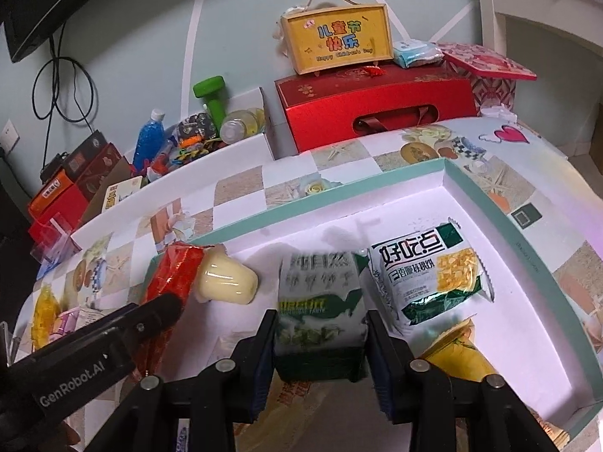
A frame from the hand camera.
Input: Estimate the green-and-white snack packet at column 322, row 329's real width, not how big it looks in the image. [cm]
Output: About 3.6 cm.
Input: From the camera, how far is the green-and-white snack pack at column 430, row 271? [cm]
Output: I'd say 14.1 cm.
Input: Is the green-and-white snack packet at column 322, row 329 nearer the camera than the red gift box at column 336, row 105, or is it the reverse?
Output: It's the green-and-white snack packet.
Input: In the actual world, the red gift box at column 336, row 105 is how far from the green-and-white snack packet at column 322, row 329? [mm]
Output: About 341 mm apart.
